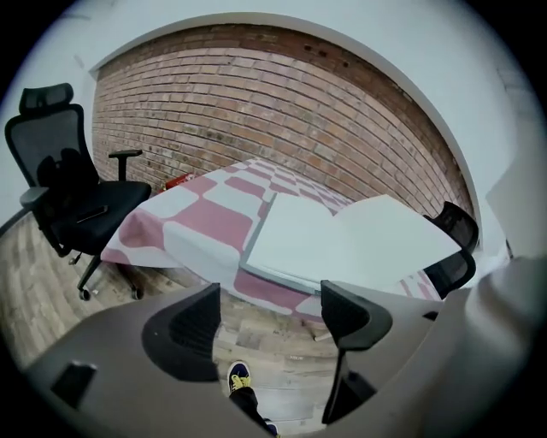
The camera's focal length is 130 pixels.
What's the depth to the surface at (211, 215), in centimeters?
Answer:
15.3 cm
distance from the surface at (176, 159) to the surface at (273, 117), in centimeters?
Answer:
63.6 cm
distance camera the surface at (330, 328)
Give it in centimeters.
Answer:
6.7 cm
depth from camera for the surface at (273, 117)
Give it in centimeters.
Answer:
51.5 cm
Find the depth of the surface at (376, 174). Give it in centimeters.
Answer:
56.6 cm
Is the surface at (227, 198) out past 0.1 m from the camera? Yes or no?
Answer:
Yes
